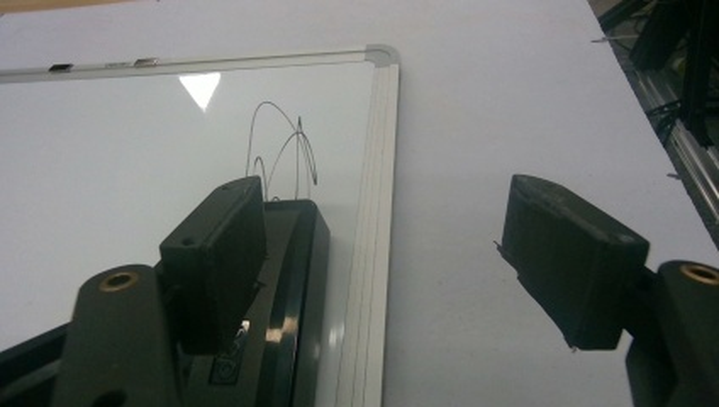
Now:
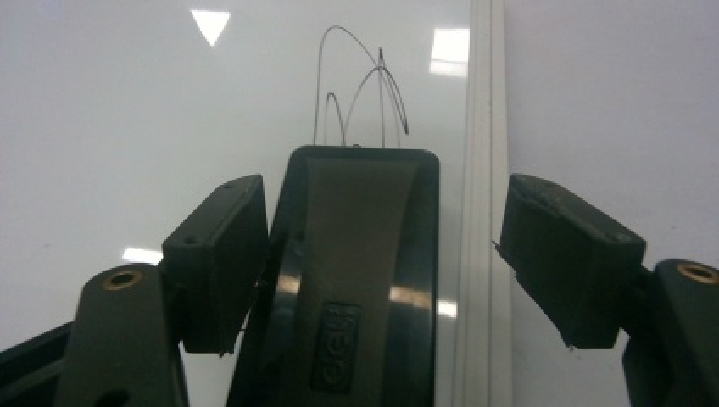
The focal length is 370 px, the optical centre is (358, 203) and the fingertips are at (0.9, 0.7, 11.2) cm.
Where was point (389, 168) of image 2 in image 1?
[280, 216]
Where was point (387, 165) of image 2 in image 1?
[279, 214]
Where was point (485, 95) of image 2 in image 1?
[379, 147]
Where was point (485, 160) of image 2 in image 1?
[375, 198]
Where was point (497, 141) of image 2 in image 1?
[384, 182]
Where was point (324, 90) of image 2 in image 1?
[253, 155]
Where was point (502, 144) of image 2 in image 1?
[389, 184]
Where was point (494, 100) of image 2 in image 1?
[385, 150]
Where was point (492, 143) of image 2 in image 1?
[380, 184]
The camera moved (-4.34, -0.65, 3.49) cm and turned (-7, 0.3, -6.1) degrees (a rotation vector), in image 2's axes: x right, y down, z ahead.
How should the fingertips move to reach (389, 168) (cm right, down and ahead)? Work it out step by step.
In image 1: (280, 216)
Lens distortion: small
Without the rotation = (280, 216) rotated by (7, -0.3, 6.1) degrees = (279, 162)
Shift in x = 279 - 389 = -110 px
Pixels from centre = 279 - 358 = -79 px
Depth = (focal length × move right - pixels from centre × move ahead) / shift = (370 × (-4.34) - (-79) × 3.49) / (-110) = (-1605.8 - (-275.71)) / (-110) = -1330.09 / (-110) = 12.1 cm
Right of the camera = (x - centre x) × depth / focal length = (389 - 358) × 12.1 / 370 = 1.0 cm
Down from the camera = (y - centre y) × depth / focal length = (168 - 203) × 12.1 / 370 = -1.1 cm
From the fingertips = (right, down, depth) - fingertips = (1.0, -1.1, 12.1) - (0.9, 0.7, 11.2) = (0.1, -1.8, 0.9) cm
Would closing now pinch that exact spot? maybe
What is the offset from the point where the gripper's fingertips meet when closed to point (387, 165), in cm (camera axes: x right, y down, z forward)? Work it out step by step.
In image 1: (279, 214)
Lens distortion: small
Without the rotation = (279, 214) rotated by (7, -0.3, 6.1) degrees = (278, 160)
Shift in x = 278 - 387 = -109 px
Pixels from centre = 278 - 358 = -80 px
Depth = (focal length × move right - pixels from centre × move ahead) / shift = (370 × (-4.34) - (-80) × 3.49) / (-109) = (-1605.8 - (-279.2)) / (-109) = -1326.6 / (-109) = 12.2 cm
Right of the camera = (x - centre x) × depth / focal length = (387 - 358) × 12.2 / 370 = 1.0 cm
Down from the camera = (y - centre y) × depth / focal length = (165 - 203) × 12.2 / 370 = -1.3 cm
From the fingertips = (right, down, depth) - fingertips = (1.0, -1.3, 12.2) - (0.9, 0.7, 11.2) = (0.1, -2.0, 1.0) cm
Would closing now pinch that exact spot? no
